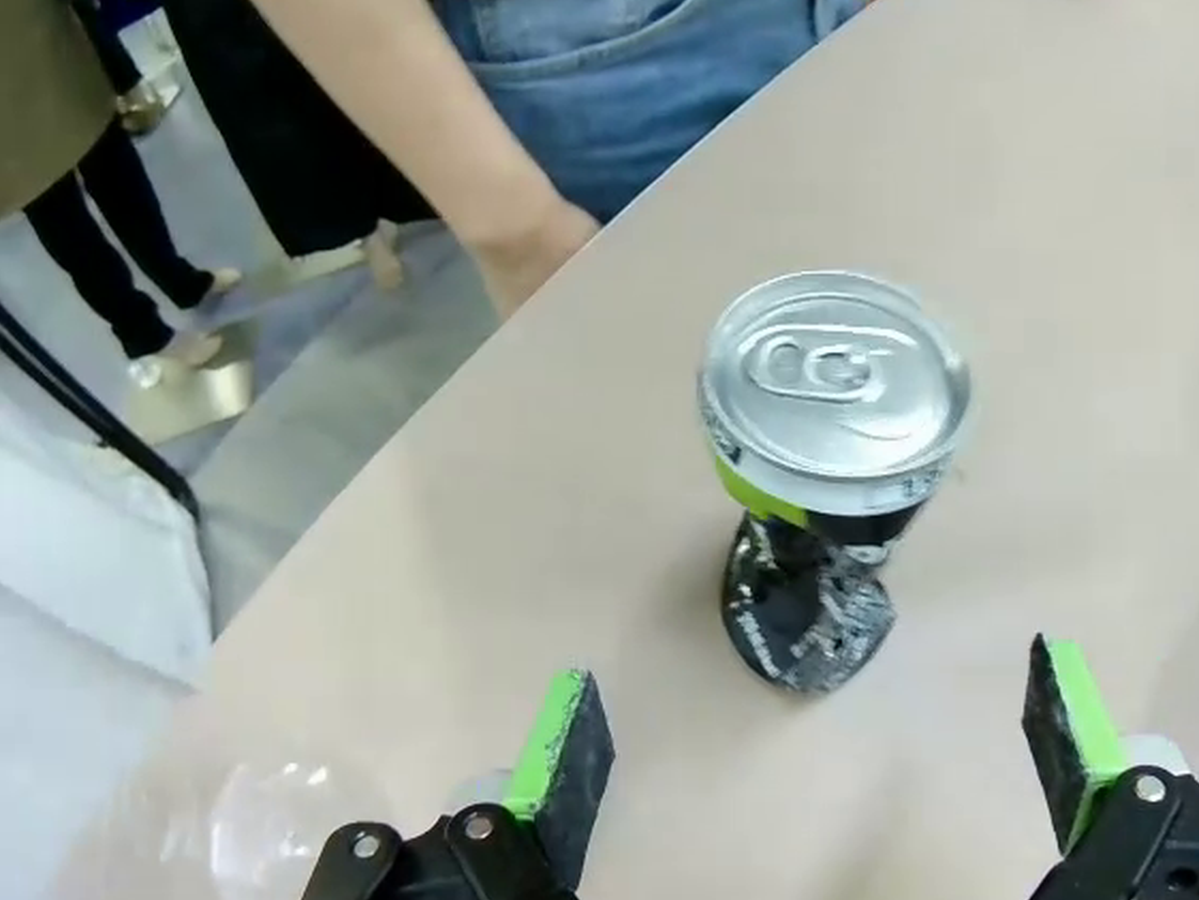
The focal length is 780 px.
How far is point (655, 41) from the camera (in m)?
0.44
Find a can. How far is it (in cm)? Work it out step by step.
Position in the image: (836, 392)
Edges: (723, 480), (939, 480)
Span in pixels = 939 − 723 = 216 px
Real span ≈ 4.2 cm
Depth = focal length × real span ÷ span in pixels = 780 × 4.2 ÷ 216 = 15.2 cm
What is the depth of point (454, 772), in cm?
23.6
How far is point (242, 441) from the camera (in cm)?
141.1
